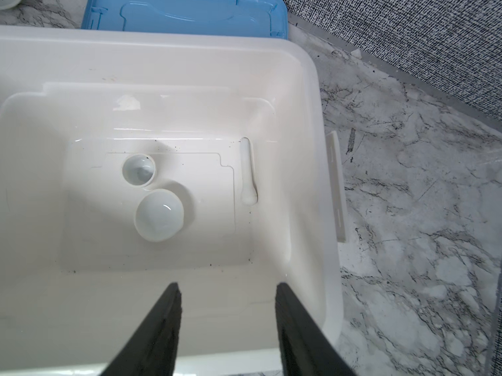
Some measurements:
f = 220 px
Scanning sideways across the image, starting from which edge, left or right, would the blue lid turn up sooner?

left

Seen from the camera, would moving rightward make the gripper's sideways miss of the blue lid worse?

yes

